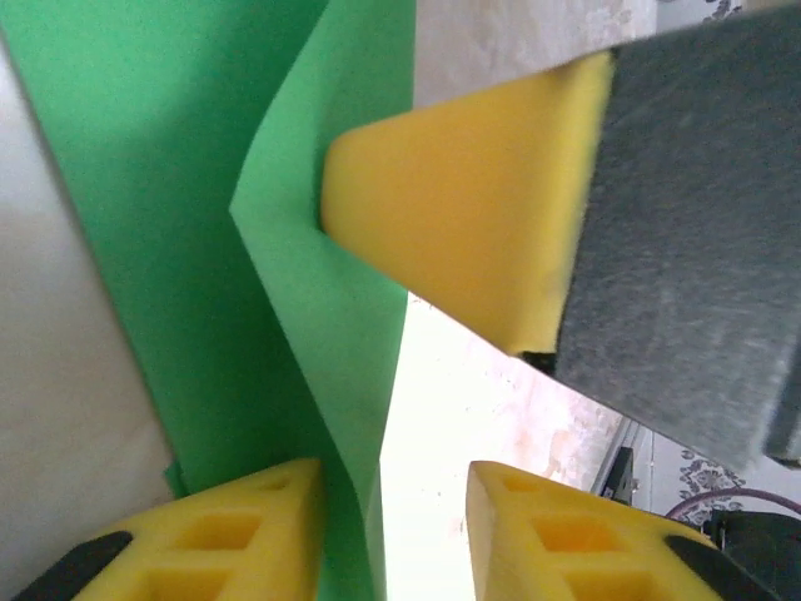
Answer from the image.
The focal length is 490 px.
From the wrist camera view, how far is the thin bright green paper sheet at (152, 93) from the fingertips?

7.8cm

